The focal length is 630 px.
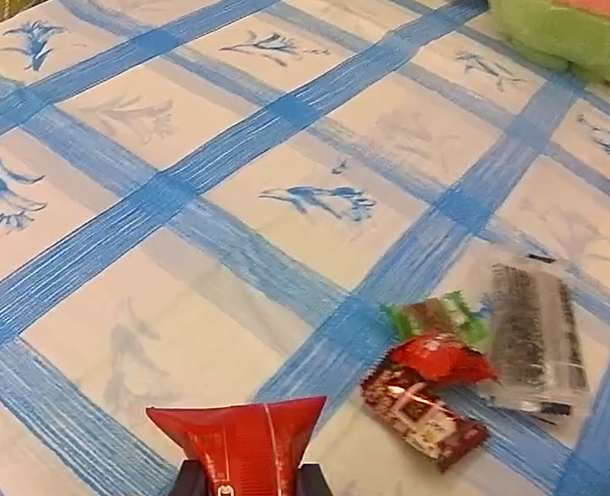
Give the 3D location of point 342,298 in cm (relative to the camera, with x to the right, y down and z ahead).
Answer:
(1.7, 2.2, 27.9)

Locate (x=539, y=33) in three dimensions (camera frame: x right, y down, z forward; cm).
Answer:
(18.7, -17.3, 45.6)

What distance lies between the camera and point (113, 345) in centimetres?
24.0

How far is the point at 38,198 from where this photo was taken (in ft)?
0.948

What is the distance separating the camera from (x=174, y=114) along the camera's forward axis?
35.2cm

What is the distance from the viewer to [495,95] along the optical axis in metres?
0.432

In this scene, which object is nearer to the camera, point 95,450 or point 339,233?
point 95,450

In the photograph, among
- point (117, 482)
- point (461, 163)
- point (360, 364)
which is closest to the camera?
point (117, 482)

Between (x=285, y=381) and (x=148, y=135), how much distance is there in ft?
0.548

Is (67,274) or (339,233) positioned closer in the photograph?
(67,274)

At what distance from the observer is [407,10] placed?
0.507 metres

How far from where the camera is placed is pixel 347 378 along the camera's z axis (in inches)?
9.85

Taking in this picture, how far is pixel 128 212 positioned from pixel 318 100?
152 mm

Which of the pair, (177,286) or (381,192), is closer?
(177,286)

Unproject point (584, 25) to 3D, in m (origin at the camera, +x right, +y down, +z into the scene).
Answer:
(0.216, -0.175, 0.431)

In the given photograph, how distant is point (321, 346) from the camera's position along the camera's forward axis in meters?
0.259

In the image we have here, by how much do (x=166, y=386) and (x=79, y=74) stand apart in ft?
0.752

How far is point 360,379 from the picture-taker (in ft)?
0.821

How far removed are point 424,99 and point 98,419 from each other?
0.976ft

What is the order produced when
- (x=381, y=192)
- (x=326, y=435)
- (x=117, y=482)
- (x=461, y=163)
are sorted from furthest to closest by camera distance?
1. (x=461, y=163)
2. (x=381, y=192)
3. (x=326, y=435)
4. (x=117, y=482)

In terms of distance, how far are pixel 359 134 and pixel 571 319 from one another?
0.166m

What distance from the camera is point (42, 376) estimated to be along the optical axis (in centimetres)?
22.4

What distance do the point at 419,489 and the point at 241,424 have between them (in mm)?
101
